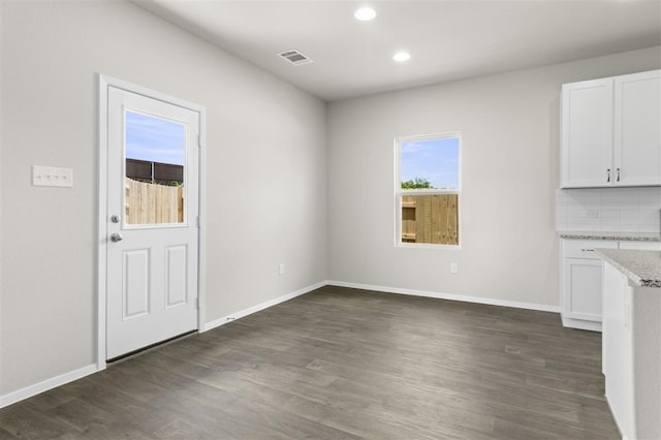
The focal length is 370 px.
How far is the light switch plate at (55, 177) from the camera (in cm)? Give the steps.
Edges: (31, 175), (73, 177)
Real size ≈ 27.3 cm
Size in the image = √((73 - 31)² + (177 - 175)²) = 42 px
Distance from the camera = focal length × real size / size in the image = 370 × 27.3 / 42 = 240.5 cm
